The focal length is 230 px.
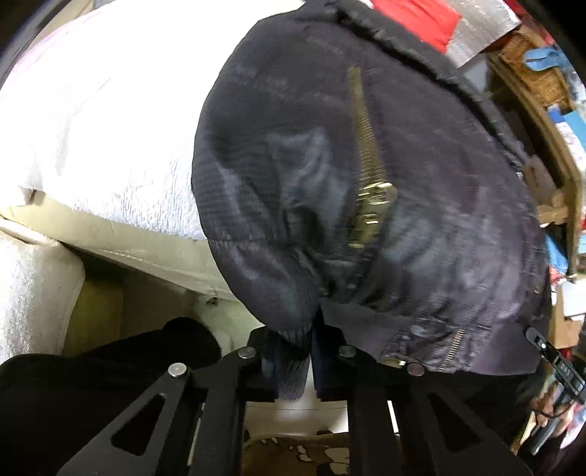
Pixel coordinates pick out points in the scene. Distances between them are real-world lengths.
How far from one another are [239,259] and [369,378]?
0.06 m

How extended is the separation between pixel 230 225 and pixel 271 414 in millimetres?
958

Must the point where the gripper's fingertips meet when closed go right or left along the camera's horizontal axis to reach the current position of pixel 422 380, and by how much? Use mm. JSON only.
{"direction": "right", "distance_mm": 42}

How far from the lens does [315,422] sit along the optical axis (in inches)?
31.72

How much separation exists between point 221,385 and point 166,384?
0.02 metres

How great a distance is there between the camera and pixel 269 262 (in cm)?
8.6

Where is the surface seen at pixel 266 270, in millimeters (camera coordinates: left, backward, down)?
(10, -86, 7)

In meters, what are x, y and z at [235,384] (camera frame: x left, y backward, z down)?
(0.018, -0.062, 0.042)

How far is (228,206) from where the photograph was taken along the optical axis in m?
0.09

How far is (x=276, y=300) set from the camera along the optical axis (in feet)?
0.28

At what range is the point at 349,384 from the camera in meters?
0.06

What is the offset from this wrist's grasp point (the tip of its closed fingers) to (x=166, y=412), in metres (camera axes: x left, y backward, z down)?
(0.036, 0.085, 0.012)

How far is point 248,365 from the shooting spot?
7.2cm

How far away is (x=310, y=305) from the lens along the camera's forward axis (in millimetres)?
90

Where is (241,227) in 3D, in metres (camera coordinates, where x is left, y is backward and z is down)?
(0.020, -0.087, -0.010)

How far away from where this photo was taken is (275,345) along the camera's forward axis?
0.09 m

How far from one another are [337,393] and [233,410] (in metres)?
0.03

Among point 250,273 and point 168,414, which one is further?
point 250,273

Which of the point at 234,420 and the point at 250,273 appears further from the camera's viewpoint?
the point at 250,273

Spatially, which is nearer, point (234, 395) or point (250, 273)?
point (234, 395)

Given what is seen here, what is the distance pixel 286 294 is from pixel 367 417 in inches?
2.11

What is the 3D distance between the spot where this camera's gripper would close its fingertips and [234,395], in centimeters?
7.6

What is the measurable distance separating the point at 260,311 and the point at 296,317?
0.01 m

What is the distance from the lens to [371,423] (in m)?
0.04
